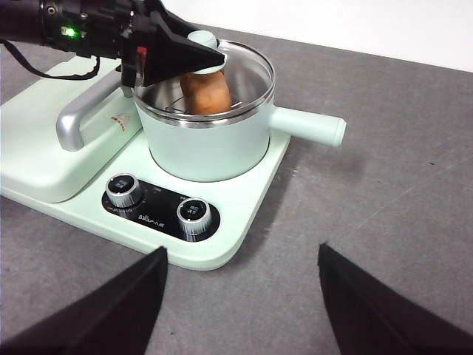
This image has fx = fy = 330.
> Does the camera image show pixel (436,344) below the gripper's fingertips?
yes
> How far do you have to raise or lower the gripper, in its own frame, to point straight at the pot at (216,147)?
down 2.4 cm
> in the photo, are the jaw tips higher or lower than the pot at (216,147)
lower
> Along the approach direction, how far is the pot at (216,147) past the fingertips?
~22.7 cm
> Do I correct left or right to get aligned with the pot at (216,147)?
left
